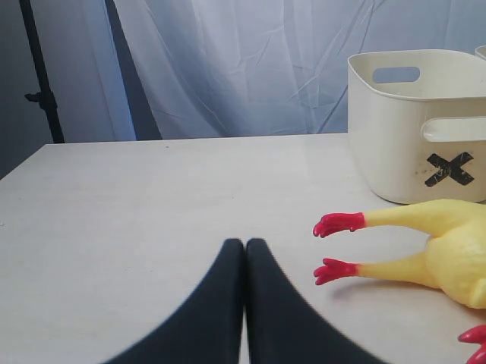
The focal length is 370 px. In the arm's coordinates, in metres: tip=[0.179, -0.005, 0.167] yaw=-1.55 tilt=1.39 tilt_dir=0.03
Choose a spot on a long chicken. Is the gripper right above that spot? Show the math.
Long chicken: at (451, 265)
Where the gripper would land: below the picture
Gap right in the picture ≈ 0.161 m
Gap up in the picture ≈ 0.132 m
Picture right, in the arm's axes = (cos(yaw), sin(yaw)) = (cos(-1.55), sin(-1.55)) = (0.021, -1.000)
Picture up, in the arm's axes = (-sin(yaw), cos(yaw)) = (1.000, 0.021)
Move = gap right · picture right + gap up · picture up = 0.161 · (0.021, -1.000) + 0.132 · (1.000, 0.021) = (0.135, -0.158) m
Target = tip + move = (0.179, -0.005) + (0.135, -0.158) = (0.314, -0.163) m
Distance to move = √(0.135² + (-0.158)²) = 0.208 m
Lined up (within 0.02 m)? 0.208 ≥ 0.02, so no
